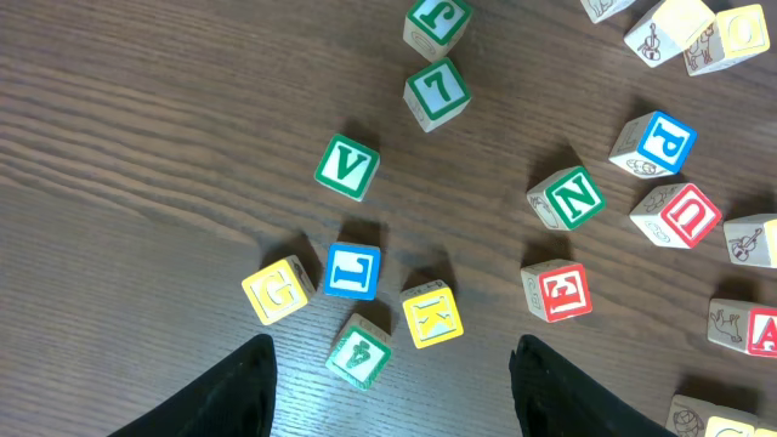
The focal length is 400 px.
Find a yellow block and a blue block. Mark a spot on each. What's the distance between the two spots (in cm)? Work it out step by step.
Yellow block: pixel (430, 308), depth ≈ 23.3 cm
Blue block: pixel (355, 259), depth ≈ 23.2 cm
Difference across the image ≈ 5.3 cm
Depth difference = 23.3 − 23.2 = 0.1 cm
Total distance = √(difference across the image² + depth difference²) = √(5.3² + 0.1²) = 5.3 cm
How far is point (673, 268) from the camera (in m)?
0.27
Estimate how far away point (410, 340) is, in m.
0.26
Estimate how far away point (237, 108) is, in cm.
26.1
